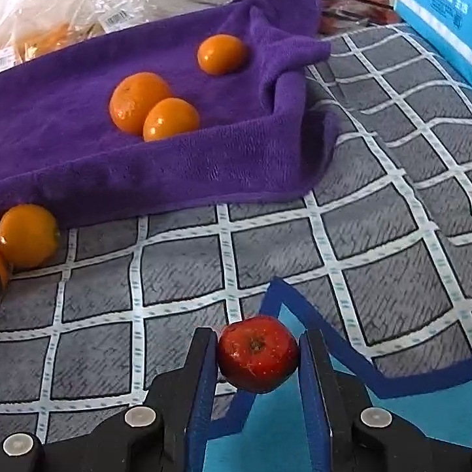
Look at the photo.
(1) If the photo were mistakenly rotated 180 degrees and then flipped top-to-bottom, which side of centre would the purple towel at column 48, row 146 be on, right or left?
Solution: right
(2) To stop the small red round fruit at column 255, row 349 from being pushed sideways into the big orange at column 139, row 93, which side of the small red round fruit at column 255, row 349 should a stopper go on, right or left, as the camera sees it?
Solution: left
(3) Measuring horizontal pixel position from the image's left edge, is the small red round fruit at column 255, row 349 nearer to that edge than the big orange at column 139, row 93?
Solution: no
(4) Which side border of the image, left or right, has more space between it and the purple towel at column 48, row 146?
Solution: right
